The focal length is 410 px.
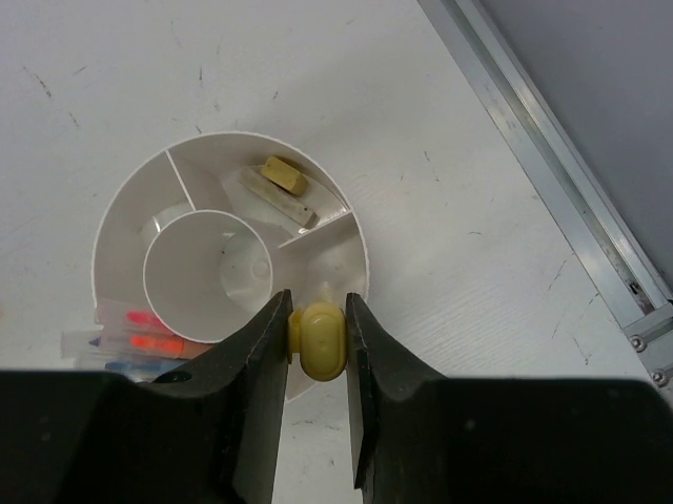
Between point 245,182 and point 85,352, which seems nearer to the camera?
point 85,352

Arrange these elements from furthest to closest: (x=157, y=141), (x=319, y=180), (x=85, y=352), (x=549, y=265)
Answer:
1. (x=157, y=141)
2. (x=549, y=265)
3. (x=319, y=180)
4. (x=85, y=352)

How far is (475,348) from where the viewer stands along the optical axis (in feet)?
0.967

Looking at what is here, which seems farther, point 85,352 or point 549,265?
point 549,265

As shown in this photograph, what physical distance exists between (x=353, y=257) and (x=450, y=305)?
3.15 inches

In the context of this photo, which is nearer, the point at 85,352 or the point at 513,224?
the point at 85,352

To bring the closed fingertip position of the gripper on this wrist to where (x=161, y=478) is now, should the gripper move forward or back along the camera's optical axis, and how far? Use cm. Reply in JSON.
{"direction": "back", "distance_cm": 10.2}

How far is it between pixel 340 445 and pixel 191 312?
161 millimetres

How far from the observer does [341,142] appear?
302mm

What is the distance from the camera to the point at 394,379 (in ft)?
0.246

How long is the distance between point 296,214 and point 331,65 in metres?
0.126

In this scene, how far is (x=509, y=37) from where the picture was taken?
31.8 cm

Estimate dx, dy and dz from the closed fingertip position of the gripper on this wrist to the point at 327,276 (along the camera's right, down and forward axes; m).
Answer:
(0.000, -0.004, 0.134)

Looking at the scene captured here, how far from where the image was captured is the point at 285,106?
306 mm

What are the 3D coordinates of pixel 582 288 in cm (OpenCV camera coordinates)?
(17.3, 2.1, 28.8)

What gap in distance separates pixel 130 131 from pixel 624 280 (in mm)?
389

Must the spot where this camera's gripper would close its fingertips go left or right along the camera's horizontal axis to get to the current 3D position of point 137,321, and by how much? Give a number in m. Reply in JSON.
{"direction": "left", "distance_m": 0.092}

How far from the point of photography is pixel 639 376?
286 mm

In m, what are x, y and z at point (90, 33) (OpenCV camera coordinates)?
(-0.192, -0.176, 0.317)

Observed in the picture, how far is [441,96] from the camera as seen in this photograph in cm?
29.7

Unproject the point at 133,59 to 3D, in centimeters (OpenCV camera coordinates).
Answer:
(-15.7, -15.4, 31.5)

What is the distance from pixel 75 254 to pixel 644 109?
0.409 m

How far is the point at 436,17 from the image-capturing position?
0.305m

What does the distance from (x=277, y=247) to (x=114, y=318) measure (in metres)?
0.087

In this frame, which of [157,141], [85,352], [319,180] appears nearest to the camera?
[85,352]

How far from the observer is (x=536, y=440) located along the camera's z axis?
0.104 ft

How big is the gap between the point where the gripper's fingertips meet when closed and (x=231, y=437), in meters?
0.085
